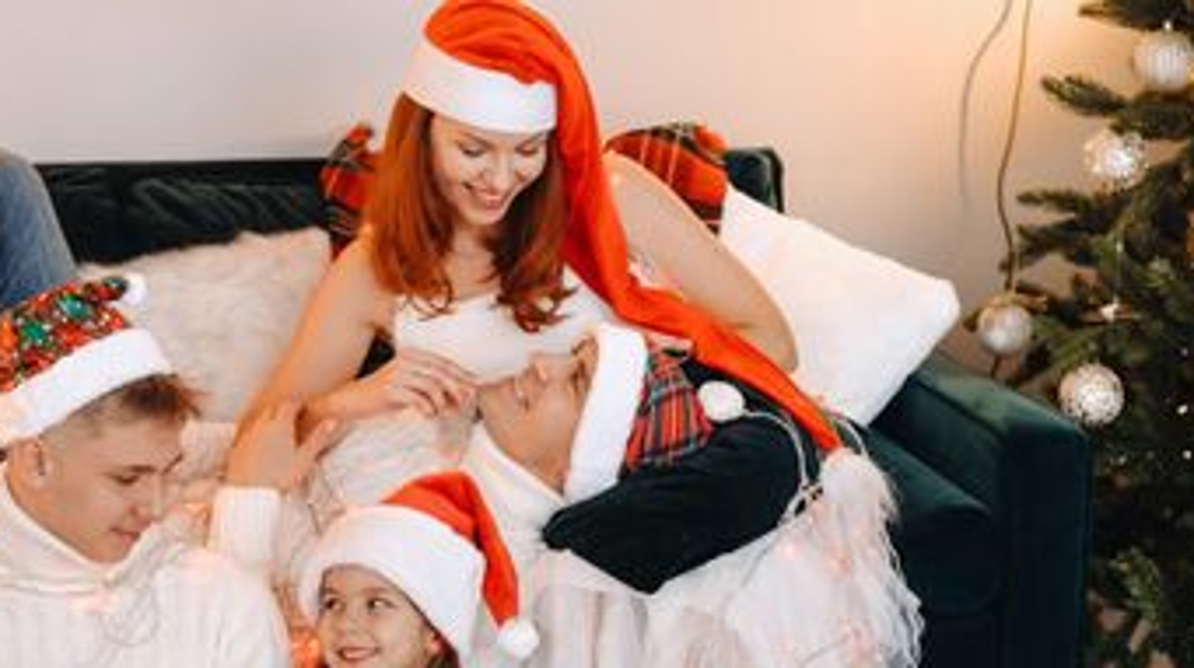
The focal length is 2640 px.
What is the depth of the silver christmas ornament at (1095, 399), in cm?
336.7
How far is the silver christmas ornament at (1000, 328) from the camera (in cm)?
354.9
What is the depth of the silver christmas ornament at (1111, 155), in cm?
345.5
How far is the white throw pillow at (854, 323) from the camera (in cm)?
331.8
